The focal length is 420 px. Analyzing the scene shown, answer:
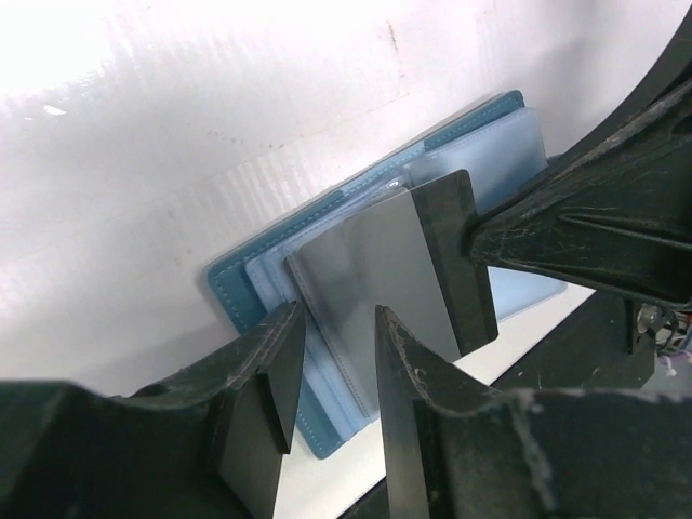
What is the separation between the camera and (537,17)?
195mm

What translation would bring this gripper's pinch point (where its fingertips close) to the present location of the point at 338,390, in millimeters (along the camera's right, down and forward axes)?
(0, 35, 22)

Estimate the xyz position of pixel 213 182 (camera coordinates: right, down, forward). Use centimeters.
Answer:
(-4.3, -2.6, 13.4)

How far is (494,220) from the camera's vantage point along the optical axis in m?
0.163

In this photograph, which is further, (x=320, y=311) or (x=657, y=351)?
(x=657, y=351)

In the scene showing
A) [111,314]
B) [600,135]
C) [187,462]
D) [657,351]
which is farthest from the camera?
[657,351]

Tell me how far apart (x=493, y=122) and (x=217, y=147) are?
11.7cm

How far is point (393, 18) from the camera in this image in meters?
0.155

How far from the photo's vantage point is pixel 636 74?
0.820 feet

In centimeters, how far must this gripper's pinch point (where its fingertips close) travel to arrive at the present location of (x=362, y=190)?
4.7

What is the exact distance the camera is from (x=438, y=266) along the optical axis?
17.1cm

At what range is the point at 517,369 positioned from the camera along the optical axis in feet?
0.843

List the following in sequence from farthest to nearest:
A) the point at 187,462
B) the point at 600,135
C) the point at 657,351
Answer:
the point at 657,351 → the point at 600,135 → the point at 187,462

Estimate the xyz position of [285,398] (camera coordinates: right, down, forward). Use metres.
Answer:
(-0.017, 0.035, 0.111)

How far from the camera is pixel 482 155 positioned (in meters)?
0.179

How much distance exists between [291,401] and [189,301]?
0.158 feet

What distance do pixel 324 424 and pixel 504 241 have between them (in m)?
0.104

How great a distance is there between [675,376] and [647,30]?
0.325 meters

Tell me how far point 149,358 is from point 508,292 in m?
0.162

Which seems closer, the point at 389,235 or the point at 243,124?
the point at 243,124

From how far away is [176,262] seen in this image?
0.134 metres

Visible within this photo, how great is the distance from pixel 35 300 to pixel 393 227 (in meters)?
0.115

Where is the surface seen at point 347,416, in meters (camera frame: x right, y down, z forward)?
(-0.001, 0.064, 0.178)

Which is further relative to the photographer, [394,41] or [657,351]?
[657,351]

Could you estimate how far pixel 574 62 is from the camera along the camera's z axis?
0.713 feet

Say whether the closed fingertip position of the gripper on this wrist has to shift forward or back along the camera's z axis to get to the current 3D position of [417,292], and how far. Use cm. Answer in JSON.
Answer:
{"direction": "forward", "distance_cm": 2.3}

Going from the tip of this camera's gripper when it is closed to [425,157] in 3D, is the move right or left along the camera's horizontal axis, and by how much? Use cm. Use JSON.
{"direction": "right", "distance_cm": 3.5}
